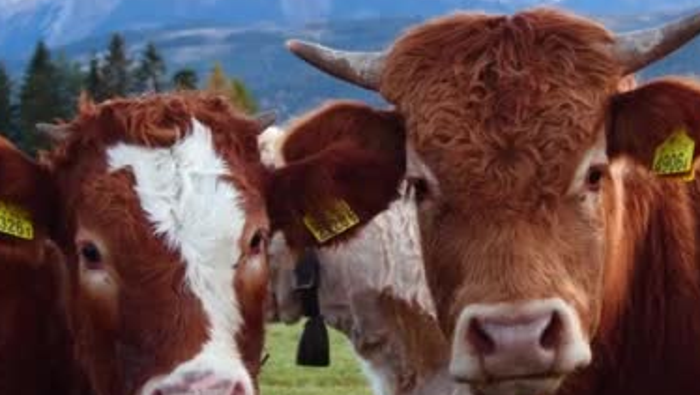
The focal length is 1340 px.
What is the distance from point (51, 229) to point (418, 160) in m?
1.60

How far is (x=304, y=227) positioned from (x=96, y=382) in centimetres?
119

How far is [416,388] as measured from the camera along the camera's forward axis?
9.93 metres

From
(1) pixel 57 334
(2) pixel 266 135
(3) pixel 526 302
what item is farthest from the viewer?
(2) pixel 266 135

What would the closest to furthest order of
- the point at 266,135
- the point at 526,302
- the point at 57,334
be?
1. the point at 526,302
2. the point at 57,334
3. the point at 266,135

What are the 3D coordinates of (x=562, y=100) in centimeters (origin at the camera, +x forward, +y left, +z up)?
(544, -86, 39)

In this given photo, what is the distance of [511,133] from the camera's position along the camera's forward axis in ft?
17.5

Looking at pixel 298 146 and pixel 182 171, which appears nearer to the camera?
pixel 182 171

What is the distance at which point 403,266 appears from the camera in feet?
32.8

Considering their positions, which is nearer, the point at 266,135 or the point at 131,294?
the point at 131,294

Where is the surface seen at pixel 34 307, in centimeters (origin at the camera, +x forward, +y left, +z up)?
(598, 141, -49)

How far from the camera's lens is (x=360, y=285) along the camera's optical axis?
10189mm

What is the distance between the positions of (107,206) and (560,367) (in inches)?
73.8

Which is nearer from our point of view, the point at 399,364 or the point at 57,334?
the point at 57,334

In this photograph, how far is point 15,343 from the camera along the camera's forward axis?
589 cm

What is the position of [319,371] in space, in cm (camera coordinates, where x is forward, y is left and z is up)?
(2250, 52, -291)

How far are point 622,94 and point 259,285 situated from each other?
1.73 metres

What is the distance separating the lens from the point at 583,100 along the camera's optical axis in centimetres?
548

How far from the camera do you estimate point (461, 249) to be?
5311 mm

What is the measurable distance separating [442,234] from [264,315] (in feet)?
2.69

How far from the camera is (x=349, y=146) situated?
599cm

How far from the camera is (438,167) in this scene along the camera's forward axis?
18.0 ft

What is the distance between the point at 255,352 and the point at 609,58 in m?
1.92
